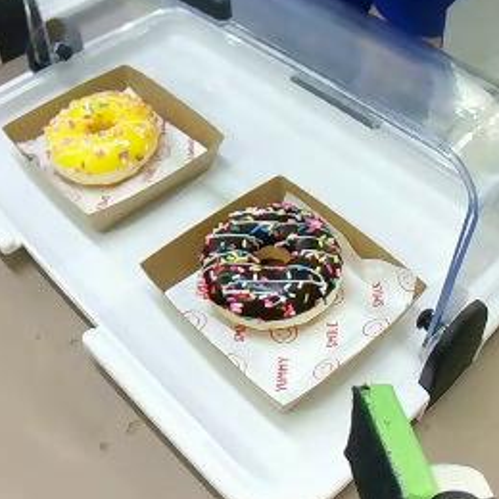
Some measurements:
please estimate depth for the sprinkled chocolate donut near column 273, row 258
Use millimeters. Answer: ~443mm
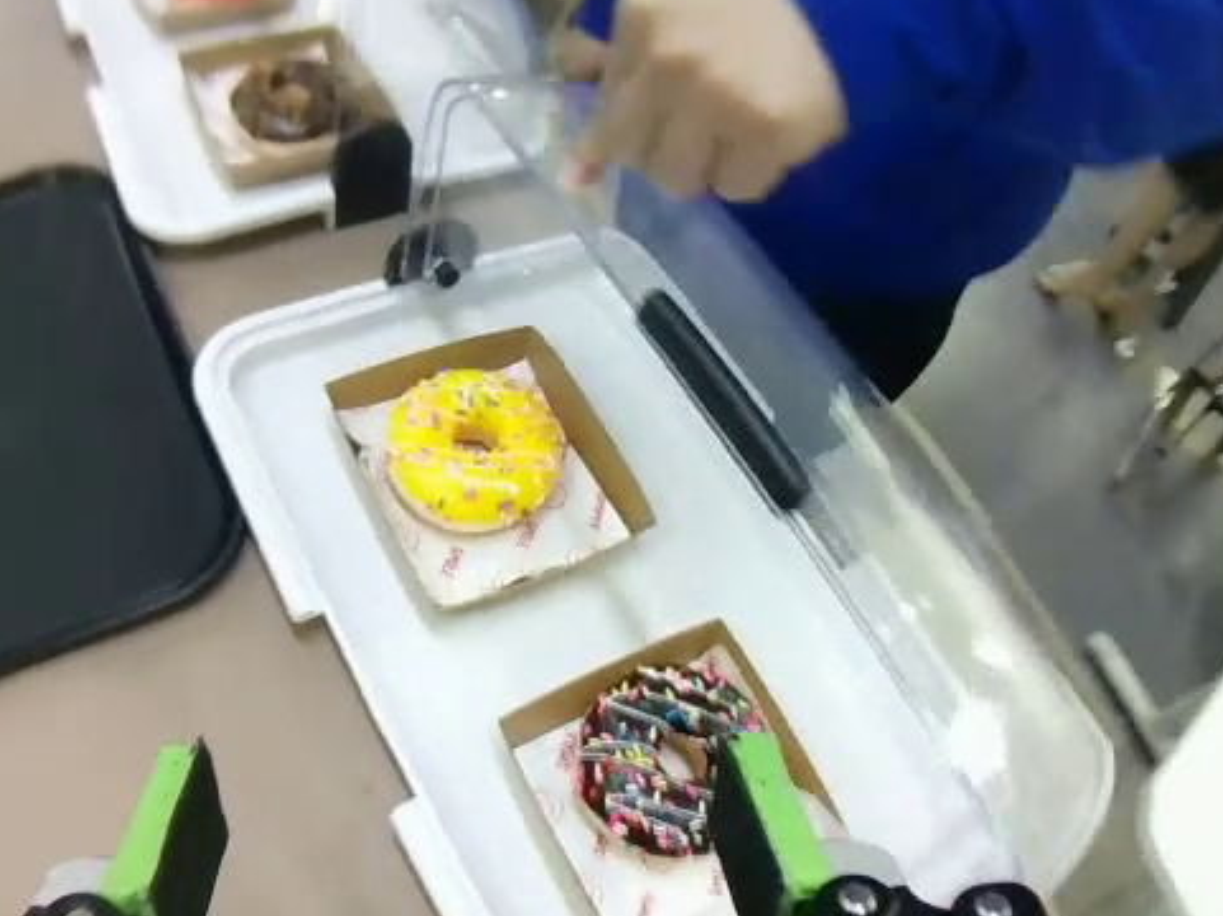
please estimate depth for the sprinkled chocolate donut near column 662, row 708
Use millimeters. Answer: ~408mm
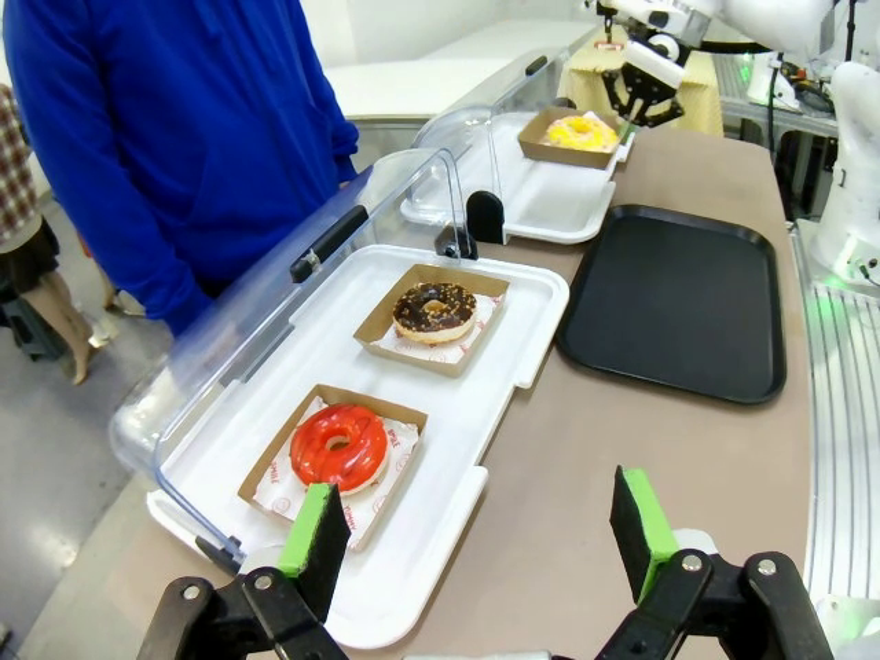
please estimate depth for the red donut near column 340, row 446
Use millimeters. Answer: ~441mm
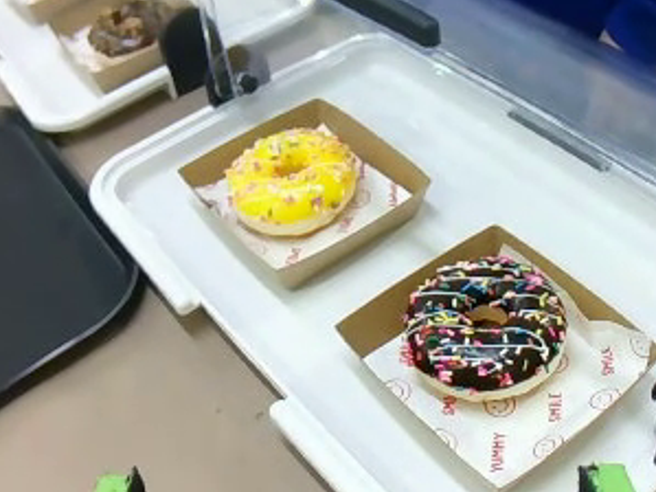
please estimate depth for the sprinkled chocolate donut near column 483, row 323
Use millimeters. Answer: ~441mm
